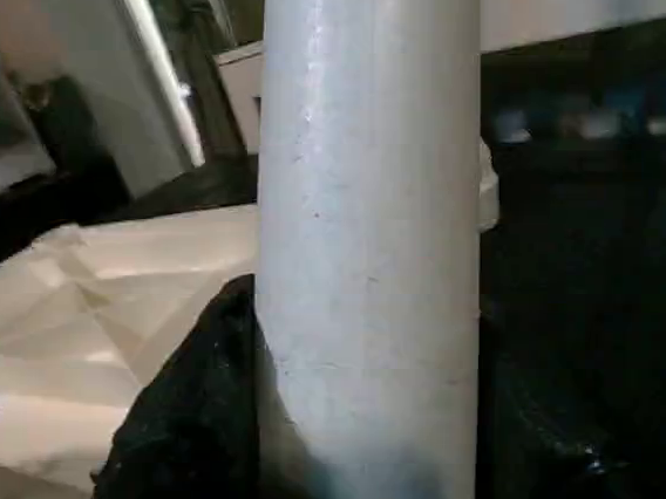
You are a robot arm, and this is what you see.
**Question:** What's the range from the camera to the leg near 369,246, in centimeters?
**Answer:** 7.5

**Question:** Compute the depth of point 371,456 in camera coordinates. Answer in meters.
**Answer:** 0.073

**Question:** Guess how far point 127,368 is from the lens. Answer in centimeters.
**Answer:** 27.7

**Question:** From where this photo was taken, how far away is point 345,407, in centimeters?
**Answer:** 7.3

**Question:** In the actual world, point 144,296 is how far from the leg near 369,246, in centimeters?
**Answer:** 37.4

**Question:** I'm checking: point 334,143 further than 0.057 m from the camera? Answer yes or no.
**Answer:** Yes

